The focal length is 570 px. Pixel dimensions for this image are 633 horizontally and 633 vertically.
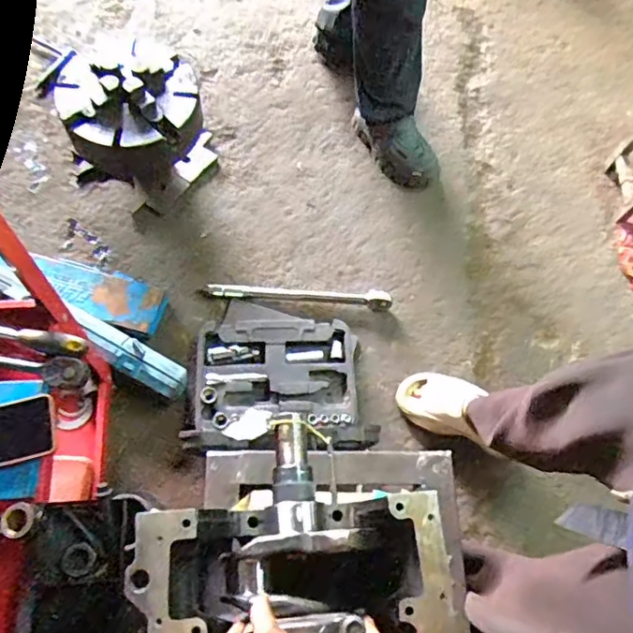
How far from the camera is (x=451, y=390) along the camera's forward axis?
1.212 m

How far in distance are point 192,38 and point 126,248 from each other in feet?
2.253

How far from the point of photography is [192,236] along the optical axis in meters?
1.367

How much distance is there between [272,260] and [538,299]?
0.655 meters

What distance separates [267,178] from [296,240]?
192 mm

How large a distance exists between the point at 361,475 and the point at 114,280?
2.326ft

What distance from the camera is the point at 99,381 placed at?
1116 mm

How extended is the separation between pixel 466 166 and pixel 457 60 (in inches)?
15.34

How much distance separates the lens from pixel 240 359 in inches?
47.52

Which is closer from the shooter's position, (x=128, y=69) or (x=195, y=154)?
(x=128, y=69)

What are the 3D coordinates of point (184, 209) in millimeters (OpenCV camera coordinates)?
(-322, -262, 1393)

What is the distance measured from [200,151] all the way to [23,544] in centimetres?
98.0

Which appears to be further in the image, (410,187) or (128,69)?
(410,187)

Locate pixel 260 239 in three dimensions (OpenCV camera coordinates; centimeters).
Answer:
(-13.6, -18.9, 139.4)

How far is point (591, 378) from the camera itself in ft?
2.302

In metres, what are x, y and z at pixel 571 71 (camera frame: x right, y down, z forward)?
(0.773, -0.742, 1.726)

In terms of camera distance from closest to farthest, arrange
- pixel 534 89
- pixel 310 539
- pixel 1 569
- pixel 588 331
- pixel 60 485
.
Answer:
pixel 310 539 < pixel 1 569 < pixel 60 485 < pixel 588 331 < pixel 534 89

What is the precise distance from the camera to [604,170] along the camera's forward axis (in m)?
1.566

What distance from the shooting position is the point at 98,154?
132.6 cm

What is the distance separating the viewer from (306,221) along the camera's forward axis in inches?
56.20

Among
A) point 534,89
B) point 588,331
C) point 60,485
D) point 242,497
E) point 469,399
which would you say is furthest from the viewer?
point 534,89

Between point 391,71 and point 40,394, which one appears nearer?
point 40,394

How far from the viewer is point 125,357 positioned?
3.747 feet
